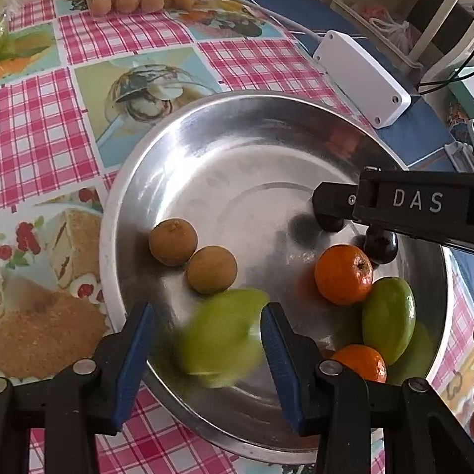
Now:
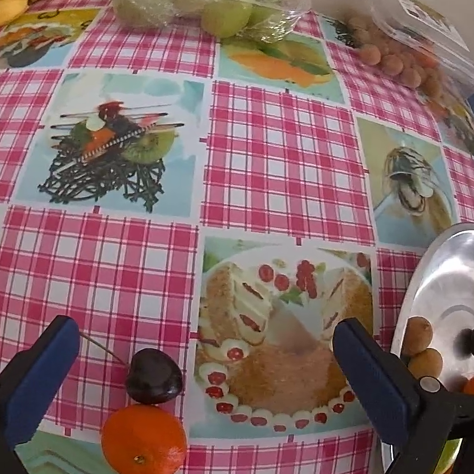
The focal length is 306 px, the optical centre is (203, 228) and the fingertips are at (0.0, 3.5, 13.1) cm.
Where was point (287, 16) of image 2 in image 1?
out of view
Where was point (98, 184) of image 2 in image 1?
out of view
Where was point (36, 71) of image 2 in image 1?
out of view
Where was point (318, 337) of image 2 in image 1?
[55, 288]
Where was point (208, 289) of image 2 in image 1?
out of view
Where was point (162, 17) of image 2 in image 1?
out of view
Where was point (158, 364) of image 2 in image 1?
out of view
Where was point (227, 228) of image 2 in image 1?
out of view
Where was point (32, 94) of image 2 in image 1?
out of view
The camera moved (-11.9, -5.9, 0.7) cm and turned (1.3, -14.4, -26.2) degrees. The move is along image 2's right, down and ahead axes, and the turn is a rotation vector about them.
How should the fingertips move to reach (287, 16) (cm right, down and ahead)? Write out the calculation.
In image 1: out of view, so can't triangulate
Depth by eye ≈ 21.0 cm
Right of the camera ≈ 7.2 cm
Down from the camera ≈ -18.2 cm
From the fingertips = (right, down, depth) − fingertips = (7.2, -18.2, 21.0) − (0.0, 3.5, 13.1) = (7.2, -21.7, 7.9) cm
Would closing now pinch that exact spot? no
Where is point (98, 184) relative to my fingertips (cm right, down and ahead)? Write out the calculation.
In image 1: out of view, so can't triangulate
Depth by eye ≈ 18.3 cm
Right of the camera ≈ -6.6 cm
Down from the camera ≈ -2.7 cm
From the fingertips = (right, down, depth) − fingertips = (-6.6, -2.7, 18.3) − (0.0, 3.5, 13.1) = (-6.6, -6.2, 5.2) cm
Would closing now pinch that exact spot? no
